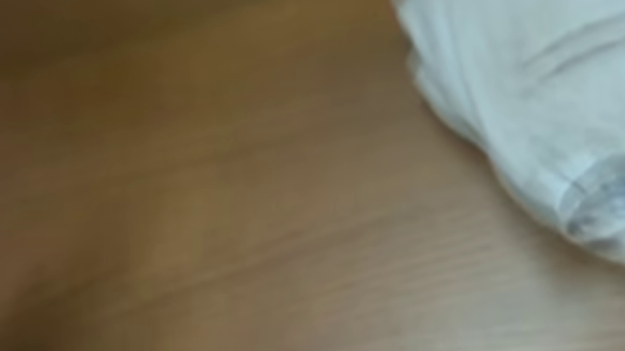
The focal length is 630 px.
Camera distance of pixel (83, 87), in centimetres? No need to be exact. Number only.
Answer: 69
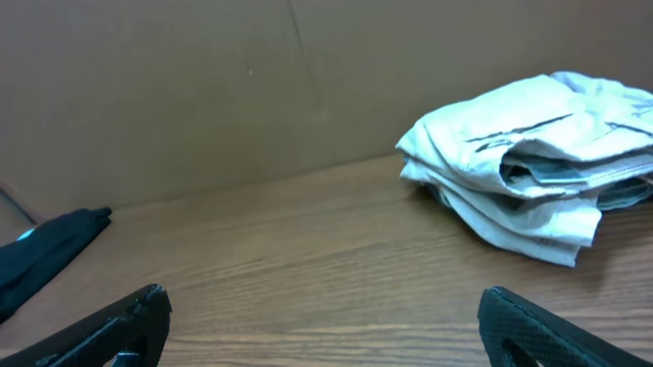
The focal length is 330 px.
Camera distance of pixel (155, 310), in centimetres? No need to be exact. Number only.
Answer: 9
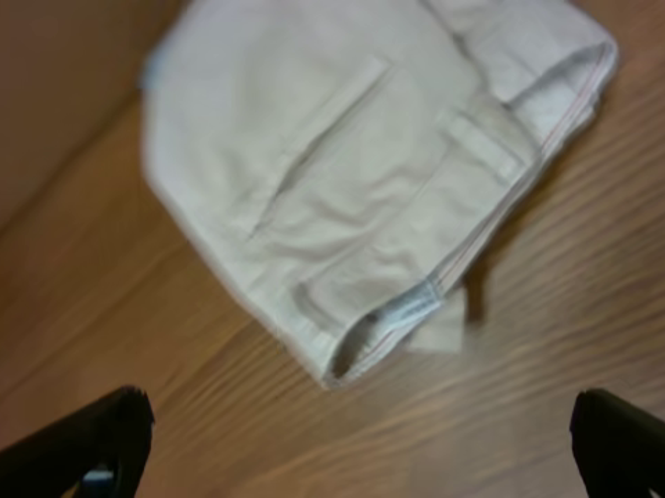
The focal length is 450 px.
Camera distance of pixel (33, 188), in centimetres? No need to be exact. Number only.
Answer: 50
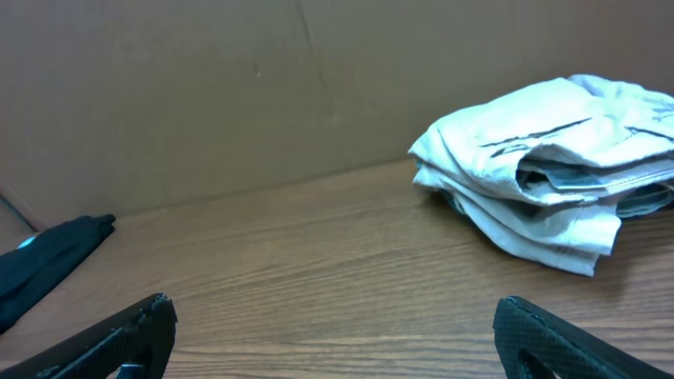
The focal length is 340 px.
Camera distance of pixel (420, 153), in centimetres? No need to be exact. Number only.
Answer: 44
